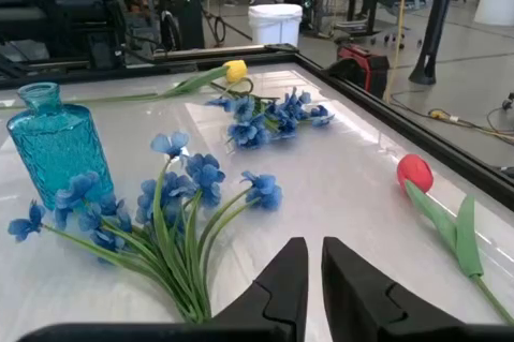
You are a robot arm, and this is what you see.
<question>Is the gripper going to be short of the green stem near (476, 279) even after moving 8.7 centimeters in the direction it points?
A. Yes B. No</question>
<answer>A. Yes</answer>
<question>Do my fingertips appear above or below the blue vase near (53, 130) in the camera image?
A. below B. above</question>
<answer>A. below</answer>
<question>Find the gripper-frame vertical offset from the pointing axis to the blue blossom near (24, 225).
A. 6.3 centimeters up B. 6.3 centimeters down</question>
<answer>B. 6.3 centimeters down</answer>
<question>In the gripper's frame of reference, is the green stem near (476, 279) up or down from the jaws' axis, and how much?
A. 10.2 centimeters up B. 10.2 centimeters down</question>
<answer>B. 10.2 centimeters down</answer>
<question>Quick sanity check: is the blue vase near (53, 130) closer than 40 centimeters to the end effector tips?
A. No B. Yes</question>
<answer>B. Yes</answer>
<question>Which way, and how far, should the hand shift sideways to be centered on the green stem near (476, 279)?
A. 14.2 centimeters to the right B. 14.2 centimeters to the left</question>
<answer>A. 14.2 centimeters to the right</answer>
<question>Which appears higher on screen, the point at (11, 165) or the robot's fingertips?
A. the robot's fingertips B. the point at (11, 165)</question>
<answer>B. the point at (11, 165)</answer>
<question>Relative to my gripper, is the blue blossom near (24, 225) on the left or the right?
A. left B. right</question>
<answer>A. left</answer>
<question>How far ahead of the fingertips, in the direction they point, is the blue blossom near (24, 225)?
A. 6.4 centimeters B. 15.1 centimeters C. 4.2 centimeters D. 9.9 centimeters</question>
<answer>B. 15.1 centimeters</answer>
